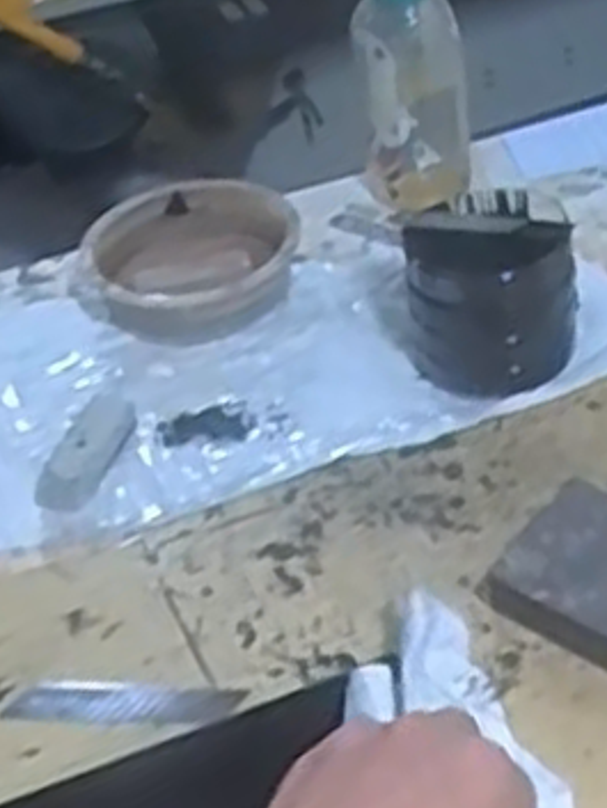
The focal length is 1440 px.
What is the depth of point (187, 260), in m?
0.858
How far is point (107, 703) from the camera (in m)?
0.609
